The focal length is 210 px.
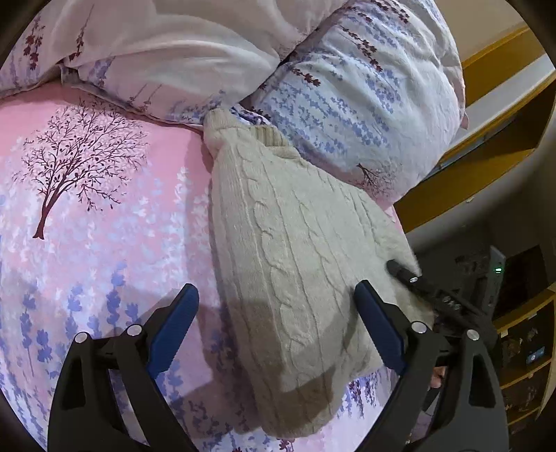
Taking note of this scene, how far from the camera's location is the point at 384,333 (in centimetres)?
7.9

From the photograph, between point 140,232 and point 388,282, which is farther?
point 388,282

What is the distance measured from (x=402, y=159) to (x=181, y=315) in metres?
0.346

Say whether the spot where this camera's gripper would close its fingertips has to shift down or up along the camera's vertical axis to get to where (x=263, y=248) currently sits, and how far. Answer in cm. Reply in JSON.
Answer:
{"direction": "up", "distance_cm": 2.3}

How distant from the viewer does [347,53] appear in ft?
0.557

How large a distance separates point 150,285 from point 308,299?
8.5cm

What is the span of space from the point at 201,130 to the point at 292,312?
17.1 cm

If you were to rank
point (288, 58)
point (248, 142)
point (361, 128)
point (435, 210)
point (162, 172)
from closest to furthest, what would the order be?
point (162, 172) → point (248, 142) → point (288, 58) → point (361, 128) → point (435, 210)

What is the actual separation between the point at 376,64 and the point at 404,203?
160.2 cm

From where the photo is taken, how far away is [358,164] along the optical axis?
0.275m

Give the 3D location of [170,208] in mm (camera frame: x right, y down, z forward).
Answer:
(-69, -12, 126)

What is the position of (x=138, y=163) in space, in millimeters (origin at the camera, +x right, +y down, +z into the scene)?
(-97, -44, 122)

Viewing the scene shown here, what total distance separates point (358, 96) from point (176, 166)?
0.676 ft

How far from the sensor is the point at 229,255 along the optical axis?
0.120 m

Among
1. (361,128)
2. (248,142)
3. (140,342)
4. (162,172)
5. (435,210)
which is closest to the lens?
(140,342)

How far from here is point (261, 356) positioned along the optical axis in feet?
0.314

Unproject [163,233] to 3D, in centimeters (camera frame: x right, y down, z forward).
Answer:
(-6.8, 0.4, 11.5)

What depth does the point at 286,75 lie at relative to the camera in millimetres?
193

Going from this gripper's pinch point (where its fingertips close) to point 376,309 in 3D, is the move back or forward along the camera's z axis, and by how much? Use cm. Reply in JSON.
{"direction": "back", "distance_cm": 4.0}

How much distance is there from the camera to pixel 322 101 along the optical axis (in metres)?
0.202

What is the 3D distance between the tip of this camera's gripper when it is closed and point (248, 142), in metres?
0.105

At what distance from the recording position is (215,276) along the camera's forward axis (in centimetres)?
12.8

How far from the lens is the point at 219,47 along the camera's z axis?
0.114 meters

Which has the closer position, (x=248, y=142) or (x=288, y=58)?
(x=248, y=142)

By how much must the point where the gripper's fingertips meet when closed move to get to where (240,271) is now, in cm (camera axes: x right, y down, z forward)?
(-2.0, -1.0, -1.7)

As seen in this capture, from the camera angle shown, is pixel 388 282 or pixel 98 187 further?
pixel 388 282
